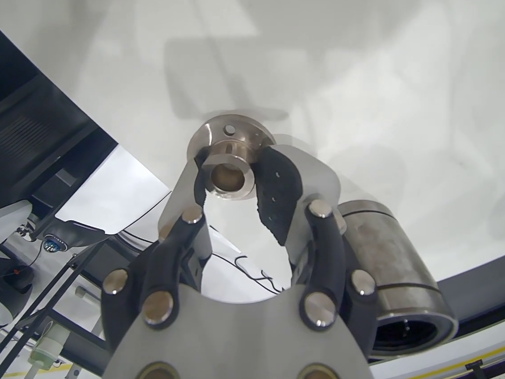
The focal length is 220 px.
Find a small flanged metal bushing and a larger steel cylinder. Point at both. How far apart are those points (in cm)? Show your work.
Small flanged metal bushing: pixel (228, 156), depth ≈ 11.1 cm
Larger steel cylinder: pixel (390, 264), depth ≈ 9.8 cm
Difference in the image plane ≈ 9.5 cm
Depth difference = 11.1 - 9.8 = 1.3 cm
Total distance = √(difference in the image plane² + depth difference²) = √(9.5² + 1.3²) = 9.6 cm
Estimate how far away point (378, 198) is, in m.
0.135
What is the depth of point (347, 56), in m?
0.100
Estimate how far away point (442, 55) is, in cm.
9.2
